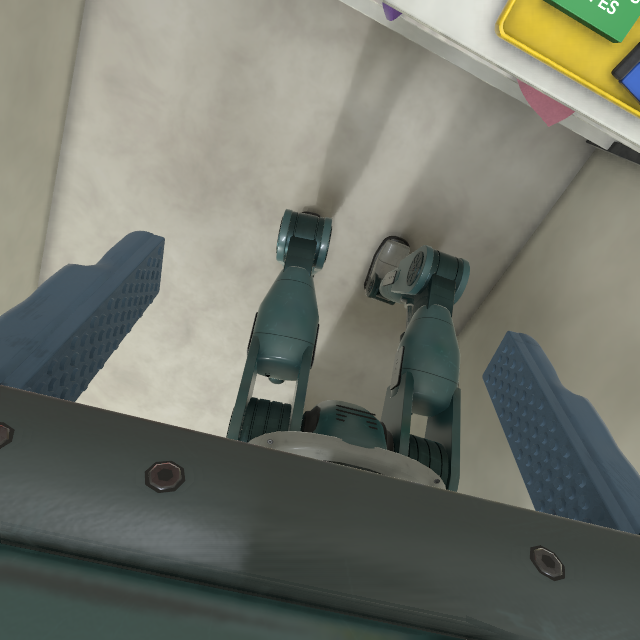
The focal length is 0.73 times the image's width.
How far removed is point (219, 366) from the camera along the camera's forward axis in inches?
65.11

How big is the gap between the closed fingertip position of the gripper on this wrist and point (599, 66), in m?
0.461

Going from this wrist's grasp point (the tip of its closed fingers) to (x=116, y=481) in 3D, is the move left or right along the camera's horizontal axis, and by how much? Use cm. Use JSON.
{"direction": "left", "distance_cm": 2.8}

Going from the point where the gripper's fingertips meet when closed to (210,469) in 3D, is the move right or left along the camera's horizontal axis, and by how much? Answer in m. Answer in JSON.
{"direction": "left", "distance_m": 0.018}

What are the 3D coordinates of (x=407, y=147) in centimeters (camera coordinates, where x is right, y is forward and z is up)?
(23.3, 125.6, 45.9)

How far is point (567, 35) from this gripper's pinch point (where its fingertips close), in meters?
0.448

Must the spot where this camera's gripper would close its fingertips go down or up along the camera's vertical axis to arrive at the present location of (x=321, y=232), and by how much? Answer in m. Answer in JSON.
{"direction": "up", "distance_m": 0.163}

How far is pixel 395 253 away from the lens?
1.355m

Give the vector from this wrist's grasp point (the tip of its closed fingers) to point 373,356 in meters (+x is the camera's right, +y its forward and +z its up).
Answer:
(0.177, 1.445, -0.127)

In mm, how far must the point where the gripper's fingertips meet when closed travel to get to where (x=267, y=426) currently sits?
572

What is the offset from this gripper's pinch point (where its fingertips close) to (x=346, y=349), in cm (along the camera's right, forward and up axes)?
(8.5, 143.7, -10.2)

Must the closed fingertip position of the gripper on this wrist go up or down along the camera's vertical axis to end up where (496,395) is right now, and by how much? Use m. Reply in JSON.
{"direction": "down", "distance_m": 0.027}

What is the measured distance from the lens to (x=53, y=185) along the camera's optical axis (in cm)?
135.3

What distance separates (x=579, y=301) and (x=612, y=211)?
0.222 meters

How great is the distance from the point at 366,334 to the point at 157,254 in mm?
1432

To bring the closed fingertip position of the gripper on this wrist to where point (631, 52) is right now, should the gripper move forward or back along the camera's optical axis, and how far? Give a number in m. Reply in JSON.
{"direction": "forward", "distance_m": 0.284}

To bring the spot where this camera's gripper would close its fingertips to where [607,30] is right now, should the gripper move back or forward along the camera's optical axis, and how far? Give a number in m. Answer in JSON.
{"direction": "forward", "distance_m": 0.268}

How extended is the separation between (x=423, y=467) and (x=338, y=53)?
3.266 ft

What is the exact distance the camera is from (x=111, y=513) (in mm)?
52

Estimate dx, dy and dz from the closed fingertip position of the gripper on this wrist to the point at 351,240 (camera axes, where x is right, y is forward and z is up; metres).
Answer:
(0.089, 1.242, 0.232)
